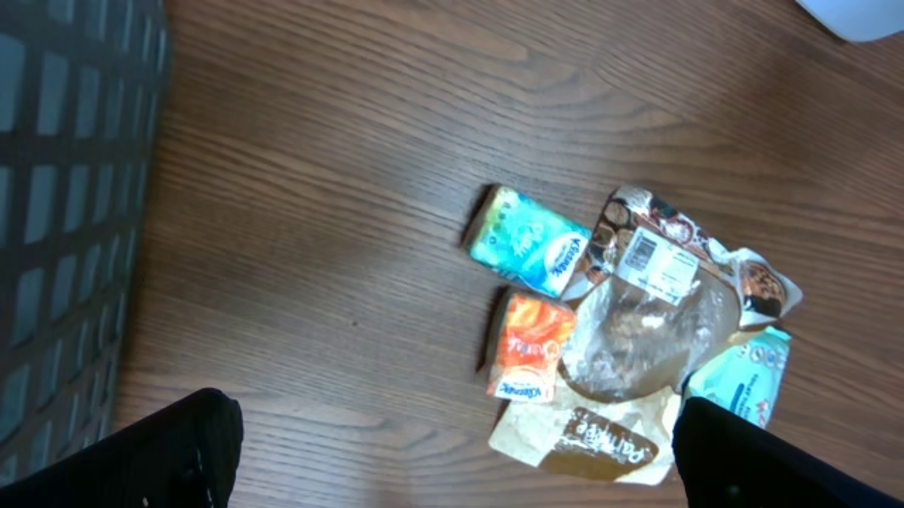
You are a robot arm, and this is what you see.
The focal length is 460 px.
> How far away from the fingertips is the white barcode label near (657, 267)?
273 mm.
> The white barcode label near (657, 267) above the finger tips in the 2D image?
Yes.
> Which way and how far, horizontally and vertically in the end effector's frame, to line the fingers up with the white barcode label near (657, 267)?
Right 145 mm, down 79 mm.
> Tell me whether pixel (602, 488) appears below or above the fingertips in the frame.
Below.
